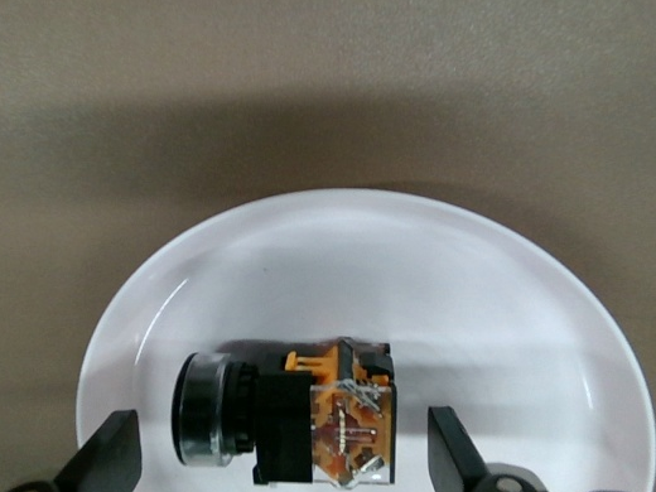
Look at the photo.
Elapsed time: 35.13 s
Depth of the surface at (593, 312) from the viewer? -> 142 millimetres.
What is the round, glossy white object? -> It is a white plate or shallow dish.
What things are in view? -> A white plate, a black and orange push-button switch-like part, two dark gripper fingers and a brownish surface are in view.
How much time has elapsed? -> 35.13 s
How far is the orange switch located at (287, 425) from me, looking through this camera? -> 143 millimetres.
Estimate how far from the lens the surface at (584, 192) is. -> 146 millimetres.
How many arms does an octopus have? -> An octopus has eight arms.
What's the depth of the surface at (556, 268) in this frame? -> 138 millimetres.
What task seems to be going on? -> The gripper seems to be picking up or placing an electrical-looking part on a plate.
